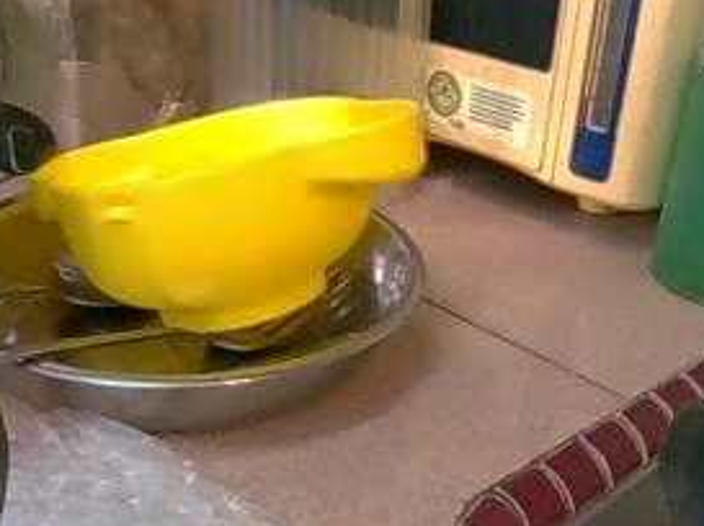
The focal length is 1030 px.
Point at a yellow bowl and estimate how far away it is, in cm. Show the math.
Position in the image: (210, 223)
Opposite edges: (79, 256), (413, 177)
Apparent size = sqrt((413 - 79)**2 + (256 - 177)**2) = 343 px
Physical size ~ 10.1 cm
Distance = focal length * physical size / apparent size = 1030 * 10.1 / 343 = 30.3 cm
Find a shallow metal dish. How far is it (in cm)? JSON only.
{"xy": [158, 388], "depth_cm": 27.7}
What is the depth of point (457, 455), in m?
0.295
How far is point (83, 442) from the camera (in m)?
0.269
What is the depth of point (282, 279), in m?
0.307
